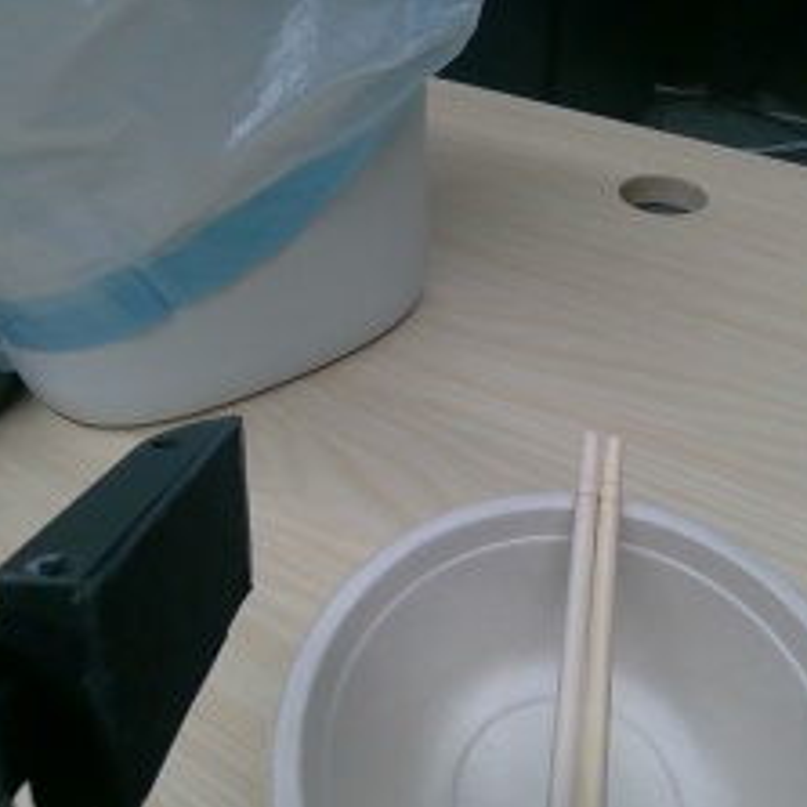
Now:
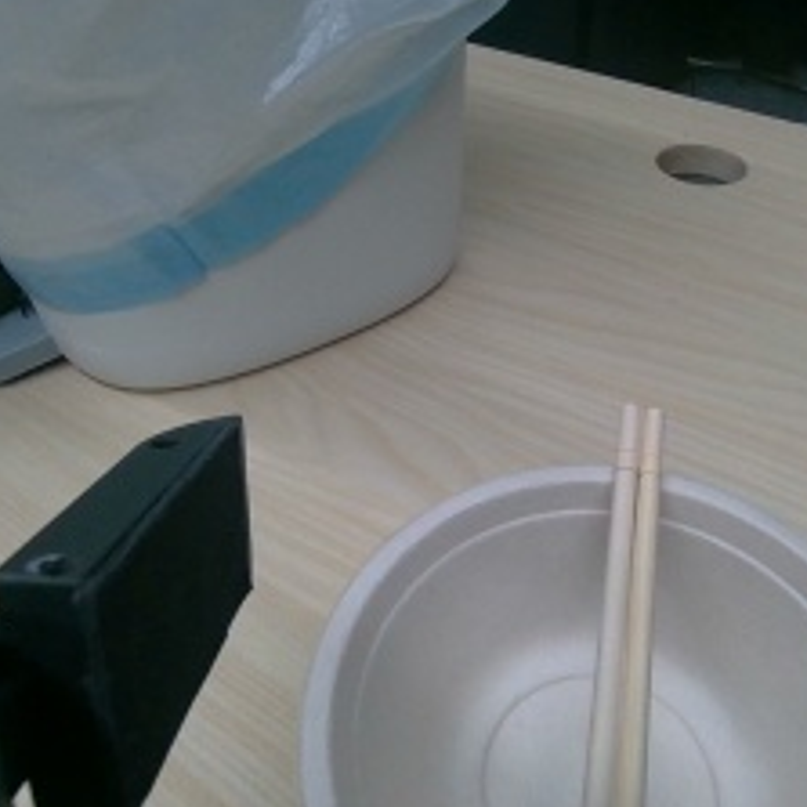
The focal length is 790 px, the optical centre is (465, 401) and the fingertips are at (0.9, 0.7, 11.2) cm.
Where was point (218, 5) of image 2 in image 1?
[180, 58]
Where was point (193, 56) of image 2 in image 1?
[156, 106]
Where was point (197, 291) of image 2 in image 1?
[163, 329]
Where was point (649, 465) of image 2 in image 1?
[609, 490]
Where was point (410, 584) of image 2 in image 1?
[380, 611]
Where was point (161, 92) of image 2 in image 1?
[125, 141]
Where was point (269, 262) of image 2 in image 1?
[235, 299]
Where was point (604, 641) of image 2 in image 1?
[566, 661]
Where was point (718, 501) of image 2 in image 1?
[677, 524]
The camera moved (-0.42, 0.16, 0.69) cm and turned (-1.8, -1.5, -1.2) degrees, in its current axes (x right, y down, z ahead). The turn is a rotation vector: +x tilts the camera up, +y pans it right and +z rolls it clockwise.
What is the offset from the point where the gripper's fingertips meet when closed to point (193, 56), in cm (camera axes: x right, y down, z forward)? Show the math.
In image 1: (156, 106)
Lens distortion: small, but there's too little parallax to triangulate reliably
Estimated depth ≈ 20.3 cm
Right of the camera ≈ -7.1 cm
Down from the camera ≈ -9.0 cm
From the fingertips = (right, down, depth) − fingertips = (-7.1, -9.0, 20.3) − (0.9, 0.7, 11.2) = (-8.0, -9.7, 9.1) cm
Would the fingertips close on that exact spot? no
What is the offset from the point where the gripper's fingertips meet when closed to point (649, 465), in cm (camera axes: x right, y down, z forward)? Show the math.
In image 1: (609, 490)
Lens distortion: small
Without the rotation = (609, 490) rotated by (1.8, 1.5, 1.2) degrees = (628, 469)
Disparity in x = 628 − 649 = -21 px
Pixels from centre = 628 − 465 = 163 px
Depth = (focal length × move right − pixels from centre × move ahead) / disparity = (790 × (-0.42) − 163 × 0.69) / (-21) = (-331.8 − 112.47) / (-21) = -444.27 / (-21) = 21.2 cm
Right of the camera = (x − centre x) × depth / focal length = (649 − 465) × 21.2 / 790 = 4.9 cm
Down from the camera = (y − centre y) × depth / focal length = (465 − 401) × 21.2 / 790 = 1.7 cm
From the fingertips = (right, down, depth) − fingertips = (4.9, 1.7, 21.2) − (0.9, 0.7, 11.2) = (4.0, 1.0, 10.0) cm
Would the fingertips close on that exact spot? no
